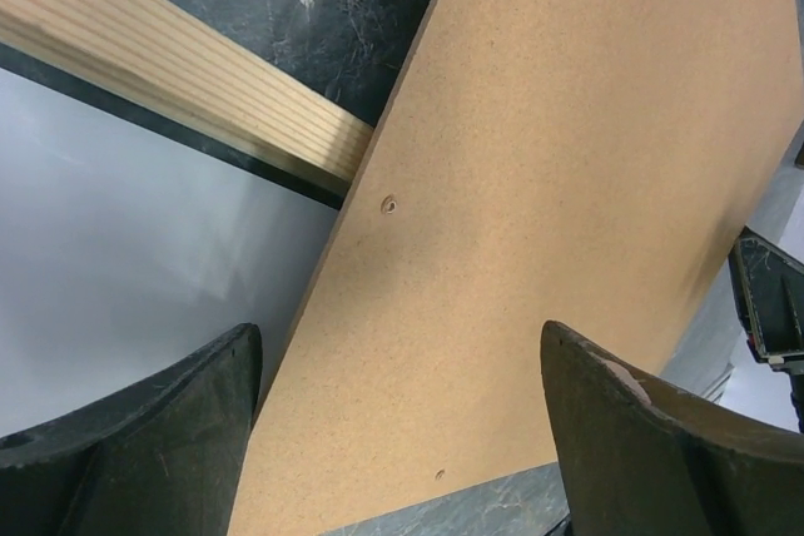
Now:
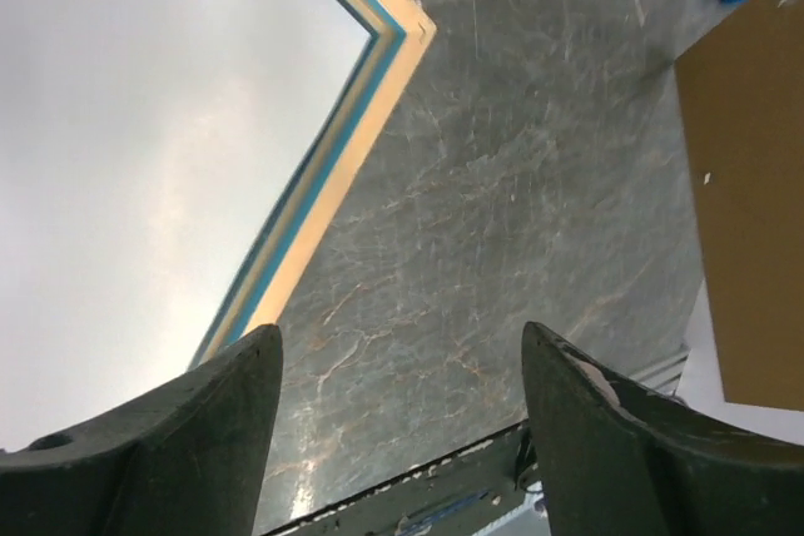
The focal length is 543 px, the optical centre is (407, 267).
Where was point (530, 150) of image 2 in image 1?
hidden
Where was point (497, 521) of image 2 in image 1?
out of view
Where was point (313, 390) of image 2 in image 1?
out of view
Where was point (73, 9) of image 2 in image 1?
out of view
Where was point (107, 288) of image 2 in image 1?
out of view
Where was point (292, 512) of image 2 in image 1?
out of view
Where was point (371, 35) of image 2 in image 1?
hidden
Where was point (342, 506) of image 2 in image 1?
out of view
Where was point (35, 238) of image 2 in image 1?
out of view
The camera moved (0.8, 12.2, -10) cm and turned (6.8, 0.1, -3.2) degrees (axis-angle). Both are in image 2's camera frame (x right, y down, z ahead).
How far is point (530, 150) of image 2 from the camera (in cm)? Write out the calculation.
Same point in image 1: hidden, so can't triangulate
Depth: about 39.4 cm
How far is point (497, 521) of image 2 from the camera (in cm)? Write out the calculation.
Same point in image 1: out of view, so can't triangulate
Depth: about 56.5 cm
